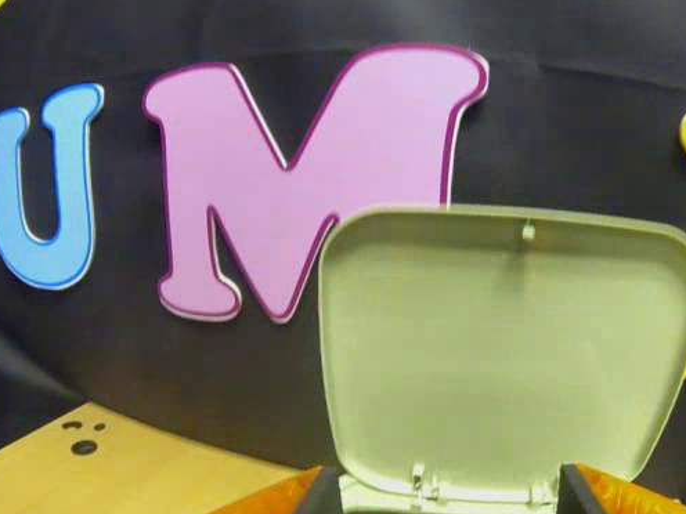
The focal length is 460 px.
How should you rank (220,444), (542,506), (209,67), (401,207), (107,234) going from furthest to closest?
(220,444) > (107,234) > (209,67) > (542,506) > (401,207)

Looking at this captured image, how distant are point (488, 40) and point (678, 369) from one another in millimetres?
314

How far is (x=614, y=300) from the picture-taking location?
0.592 ft

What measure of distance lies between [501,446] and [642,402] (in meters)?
0.09

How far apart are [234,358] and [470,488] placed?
1.181 ft

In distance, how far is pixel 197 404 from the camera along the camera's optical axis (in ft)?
2.03

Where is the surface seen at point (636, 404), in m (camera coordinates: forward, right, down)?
(0.189, 0.155, 0.091)

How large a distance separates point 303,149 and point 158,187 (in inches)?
7.24

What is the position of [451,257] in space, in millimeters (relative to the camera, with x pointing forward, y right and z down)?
(197, 49, 0)

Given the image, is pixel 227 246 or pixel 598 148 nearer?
pixel 598 148

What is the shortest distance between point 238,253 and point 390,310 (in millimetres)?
275

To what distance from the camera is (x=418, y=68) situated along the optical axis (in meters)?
0.34

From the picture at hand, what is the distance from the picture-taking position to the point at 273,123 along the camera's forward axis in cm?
39.6

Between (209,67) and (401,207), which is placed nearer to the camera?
(401,207)

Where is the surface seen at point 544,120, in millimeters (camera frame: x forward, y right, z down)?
(320, 157, -130)

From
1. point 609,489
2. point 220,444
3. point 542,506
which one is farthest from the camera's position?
point 220,444

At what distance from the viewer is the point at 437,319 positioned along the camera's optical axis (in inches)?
8.19

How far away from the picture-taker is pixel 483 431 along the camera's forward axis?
0.717 feet

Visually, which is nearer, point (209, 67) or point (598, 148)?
point (598, 148)

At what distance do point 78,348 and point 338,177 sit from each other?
0.60 meters

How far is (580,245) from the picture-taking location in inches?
7.01

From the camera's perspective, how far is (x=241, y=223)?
1.438 ft

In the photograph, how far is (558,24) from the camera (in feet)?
0.95
